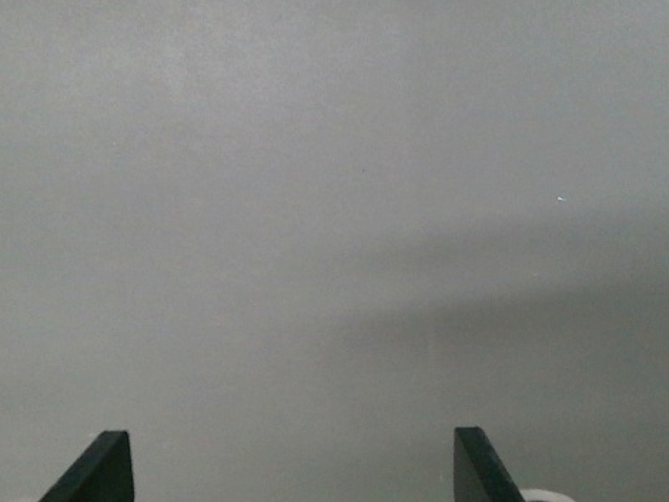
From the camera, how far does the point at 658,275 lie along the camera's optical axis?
548 millimetres

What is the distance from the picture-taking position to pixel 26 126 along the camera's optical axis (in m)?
0.52

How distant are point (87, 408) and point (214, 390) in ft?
0.46

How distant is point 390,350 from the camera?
56.8 centimetres

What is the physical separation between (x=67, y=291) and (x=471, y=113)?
1.426ft

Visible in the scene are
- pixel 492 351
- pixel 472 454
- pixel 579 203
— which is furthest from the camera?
pixel 492 351

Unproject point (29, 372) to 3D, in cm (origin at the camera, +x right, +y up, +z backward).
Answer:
(-32.3, -12.9, -57.8)

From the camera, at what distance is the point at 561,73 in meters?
0.51

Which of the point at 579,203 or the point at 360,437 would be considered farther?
the point at 360,437

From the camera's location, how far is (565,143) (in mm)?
520

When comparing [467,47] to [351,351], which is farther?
[351,351]

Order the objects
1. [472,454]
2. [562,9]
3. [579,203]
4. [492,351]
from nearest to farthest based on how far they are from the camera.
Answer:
[472,454]
[562,9]
[579,203]
[492,351]

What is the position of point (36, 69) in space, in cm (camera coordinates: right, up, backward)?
(-27.7, 16.9, -50.9)

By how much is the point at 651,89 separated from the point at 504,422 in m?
0.36

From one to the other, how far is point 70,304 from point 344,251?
28.5cm

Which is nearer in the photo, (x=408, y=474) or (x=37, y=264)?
(x=37, y=264)

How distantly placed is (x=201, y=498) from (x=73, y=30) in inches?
19.63

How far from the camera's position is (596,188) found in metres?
0.53

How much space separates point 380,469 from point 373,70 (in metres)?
0.41

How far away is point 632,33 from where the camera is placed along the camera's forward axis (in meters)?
0.50

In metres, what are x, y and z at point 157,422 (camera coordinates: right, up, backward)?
(-0.190, -0.185, -0.590)

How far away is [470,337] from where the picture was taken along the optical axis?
564mm

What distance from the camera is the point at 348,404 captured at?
22.92 inches
